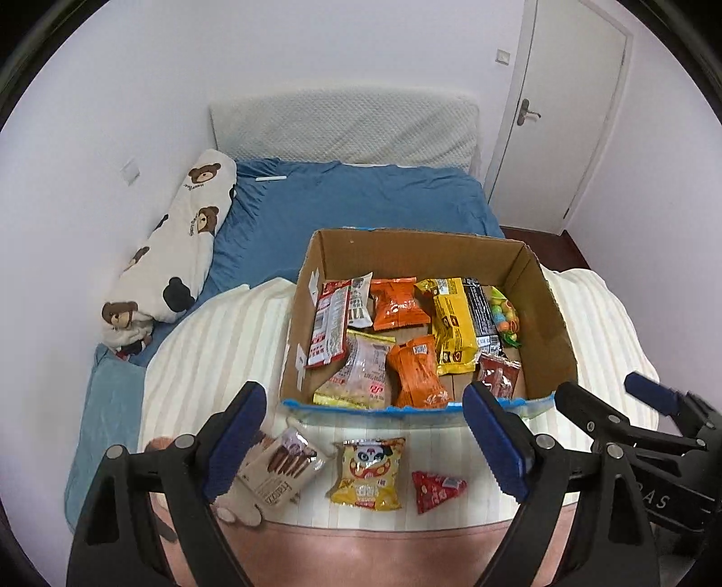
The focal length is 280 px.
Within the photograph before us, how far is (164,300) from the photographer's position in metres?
0.73

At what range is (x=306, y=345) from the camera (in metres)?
0.36

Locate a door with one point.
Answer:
[564,113]

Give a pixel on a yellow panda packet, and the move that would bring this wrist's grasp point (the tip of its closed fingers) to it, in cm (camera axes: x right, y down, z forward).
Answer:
(368, 474), offset (0.7, 16.2, 15.4)

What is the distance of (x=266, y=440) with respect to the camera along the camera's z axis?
12.08 inches

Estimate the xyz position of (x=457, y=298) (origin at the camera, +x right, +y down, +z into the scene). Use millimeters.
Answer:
(141, -15, 398)

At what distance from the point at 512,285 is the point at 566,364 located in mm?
186

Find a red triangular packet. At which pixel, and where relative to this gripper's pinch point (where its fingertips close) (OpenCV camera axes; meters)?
(436, 490), offset (0.086, 0.180, 0.136)

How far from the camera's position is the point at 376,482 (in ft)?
0.93

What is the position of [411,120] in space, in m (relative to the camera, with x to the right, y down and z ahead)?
(0.273, -1.048, 1.279)

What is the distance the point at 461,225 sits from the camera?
1.11 meters

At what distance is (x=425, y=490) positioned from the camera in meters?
0.28

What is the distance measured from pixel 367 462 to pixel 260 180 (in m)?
1.45

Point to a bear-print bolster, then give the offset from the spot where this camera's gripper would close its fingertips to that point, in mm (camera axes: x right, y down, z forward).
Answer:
[181, 244], offset (-711, -283, 764)

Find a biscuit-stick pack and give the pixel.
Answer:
[280, 470]

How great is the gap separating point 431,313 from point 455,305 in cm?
5.2

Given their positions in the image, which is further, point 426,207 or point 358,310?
point 426,207

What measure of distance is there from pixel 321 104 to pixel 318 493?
1637 mm

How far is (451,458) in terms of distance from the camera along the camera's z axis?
30.7 centimetres

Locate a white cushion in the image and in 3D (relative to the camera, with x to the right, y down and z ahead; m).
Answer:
[343,127], at (-0.109, -1.011, 1.310)

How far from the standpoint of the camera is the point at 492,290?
0.40 m

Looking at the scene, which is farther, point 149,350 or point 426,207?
point 426,207

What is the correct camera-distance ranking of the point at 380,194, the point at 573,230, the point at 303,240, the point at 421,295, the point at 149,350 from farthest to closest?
the point at 573,230 → the point at 380,194 → the point at 303,240 → the point at 149,350 → the point at 421,295
